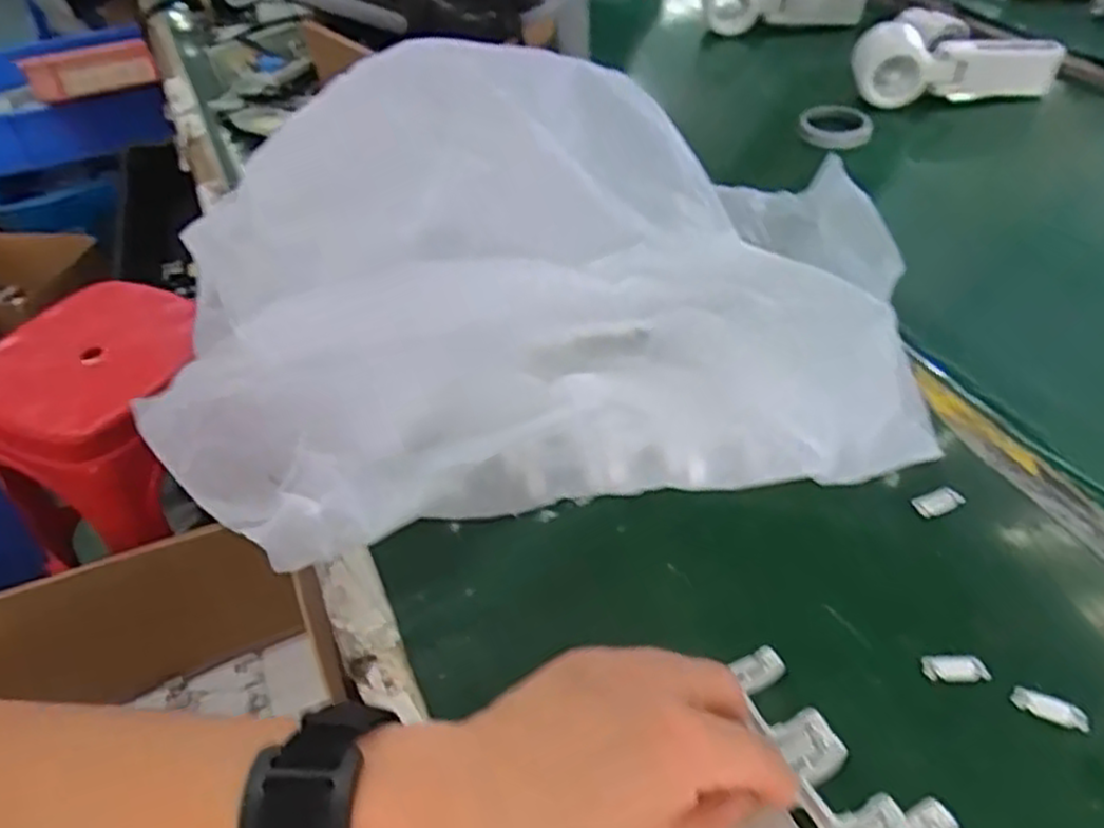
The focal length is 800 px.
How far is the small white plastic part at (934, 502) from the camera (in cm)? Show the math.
Opposite edges: (916, 512), (960, 494)
True size ≈ 2.3 cm
Size in the image = sqrt((960 - 916)^2 + (512 - 494)^2) = 48 px
Distance from the camera = focal length * true size / size in the image = 800 * 2.3 / 48 = 38.3 cm
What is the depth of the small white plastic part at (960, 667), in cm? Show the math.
Opposite edges: (921, 669), (987, 669)
True size ≈ 2.7 cm
Size in the image = 987 - 921 = 66 px
Distance from the camera = focal length * true size / size in the image = 800 * 2.7 / 66 = 32.7 cm
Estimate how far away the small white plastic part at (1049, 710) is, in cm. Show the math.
Opposite edges: (1010, 694), (1090, 724)
True size ≈ 3.3 cm
Size in the image = sqrt((1090 - 1010)^2 + (724 - 694)^2) = 85 px
Distance from the camera = focal length * true size / size in the image = 800 * 3.3 / 85 = 31.1 cm
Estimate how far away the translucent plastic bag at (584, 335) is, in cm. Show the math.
Opposite edges: (137, 401), (894, 284)
True size ≈ 41.5 cm
Size in the image = sqrt((894 - 137)^2 + (401 - 284)^2) = 766 px
Distance from the camera = focal length * true size / size in the image = 800 * 41.5 / 766 = 43.3 cm
